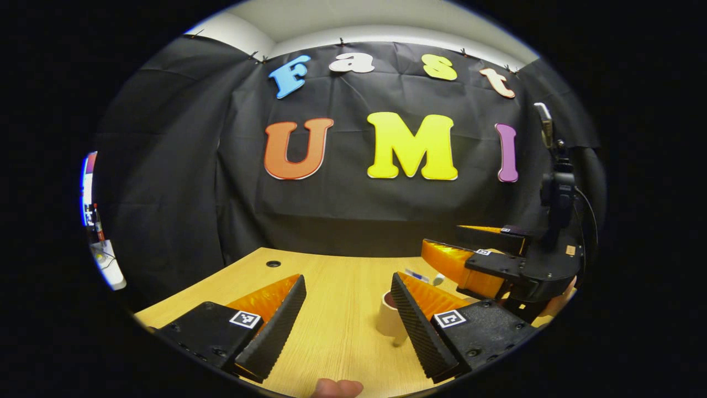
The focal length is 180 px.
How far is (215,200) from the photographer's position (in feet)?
1.86

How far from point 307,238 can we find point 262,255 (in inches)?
7.26

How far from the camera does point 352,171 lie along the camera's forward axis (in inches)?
23.66

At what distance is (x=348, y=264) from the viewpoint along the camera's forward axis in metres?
0.53

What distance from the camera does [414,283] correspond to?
0.12 m

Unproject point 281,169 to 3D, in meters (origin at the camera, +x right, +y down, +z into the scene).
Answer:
(-0.264, -0.142, 0.615)

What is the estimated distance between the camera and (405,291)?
110mm

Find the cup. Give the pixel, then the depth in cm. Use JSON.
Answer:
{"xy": [389, 320], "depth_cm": 20.8}

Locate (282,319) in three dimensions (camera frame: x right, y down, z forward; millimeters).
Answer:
(-42, 79, 78)

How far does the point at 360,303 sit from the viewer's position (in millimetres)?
318

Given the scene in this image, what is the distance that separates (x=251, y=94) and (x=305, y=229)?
2.515 feet

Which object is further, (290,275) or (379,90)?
(379,90)

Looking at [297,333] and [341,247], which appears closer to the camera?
[297,333]

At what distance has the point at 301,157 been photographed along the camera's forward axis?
24.20 inches

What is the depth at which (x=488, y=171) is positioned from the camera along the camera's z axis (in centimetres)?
54.0

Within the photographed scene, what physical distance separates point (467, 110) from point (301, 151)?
719mm

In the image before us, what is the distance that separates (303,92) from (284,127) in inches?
8.72
